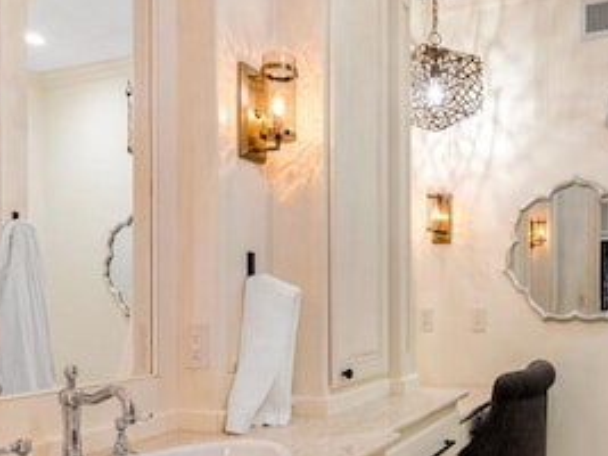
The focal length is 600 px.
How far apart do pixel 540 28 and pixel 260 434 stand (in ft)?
7.97

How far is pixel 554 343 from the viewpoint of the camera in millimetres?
2773

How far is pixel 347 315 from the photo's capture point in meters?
2.12

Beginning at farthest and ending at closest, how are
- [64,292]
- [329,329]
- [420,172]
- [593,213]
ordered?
[420,172], [593,213], [329,329], [64,292]

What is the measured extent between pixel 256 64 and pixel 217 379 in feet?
3.25

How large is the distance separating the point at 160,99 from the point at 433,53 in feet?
4.68

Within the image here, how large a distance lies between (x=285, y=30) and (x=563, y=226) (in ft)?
5.29

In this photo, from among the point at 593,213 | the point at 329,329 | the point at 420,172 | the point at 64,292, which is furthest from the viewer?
the point at 420,172

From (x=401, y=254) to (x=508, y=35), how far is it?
1430mm

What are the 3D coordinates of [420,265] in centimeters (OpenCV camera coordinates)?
(65, 21, 322)

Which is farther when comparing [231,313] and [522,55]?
[522,55]

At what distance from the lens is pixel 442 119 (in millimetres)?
2920

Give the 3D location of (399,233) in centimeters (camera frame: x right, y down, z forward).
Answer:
(41, 3, 246)

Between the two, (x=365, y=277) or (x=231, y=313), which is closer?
(x=231, y=313)

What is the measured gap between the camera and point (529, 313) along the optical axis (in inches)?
113

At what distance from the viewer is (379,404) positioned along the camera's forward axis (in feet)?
6.92

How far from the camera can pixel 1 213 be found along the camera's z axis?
1499 mm

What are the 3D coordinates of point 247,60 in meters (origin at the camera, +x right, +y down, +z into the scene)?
(-0.14, -0.51, 2.02)

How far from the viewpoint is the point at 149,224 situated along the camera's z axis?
71.4 inches

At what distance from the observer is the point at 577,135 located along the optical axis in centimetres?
282

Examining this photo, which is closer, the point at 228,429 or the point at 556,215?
the point at 228,429

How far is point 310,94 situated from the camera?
2.07 m

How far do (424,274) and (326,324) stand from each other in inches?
53.0
